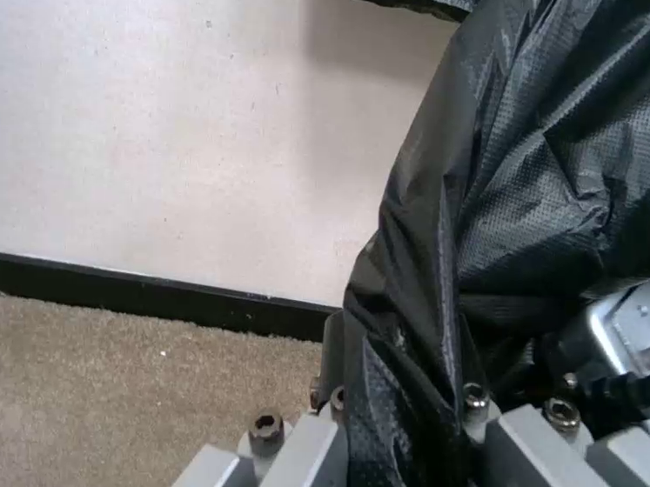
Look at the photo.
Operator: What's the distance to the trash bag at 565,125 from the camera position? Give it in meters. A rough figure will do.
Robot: Around 0.12 m
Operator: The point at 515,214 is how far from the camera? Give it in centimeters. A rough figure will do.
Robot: Around 12 cm
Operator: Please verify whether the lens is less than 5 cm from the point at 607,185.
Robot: No
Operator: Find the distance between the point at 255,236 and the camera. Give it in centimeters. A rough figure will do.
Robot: Around 58 cm
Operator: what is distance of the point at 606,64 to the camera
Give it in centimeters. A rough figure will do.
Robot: Around 12 cm
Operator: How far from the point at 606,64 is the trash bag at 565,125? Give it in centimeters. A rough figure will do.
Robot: Around 2 cm
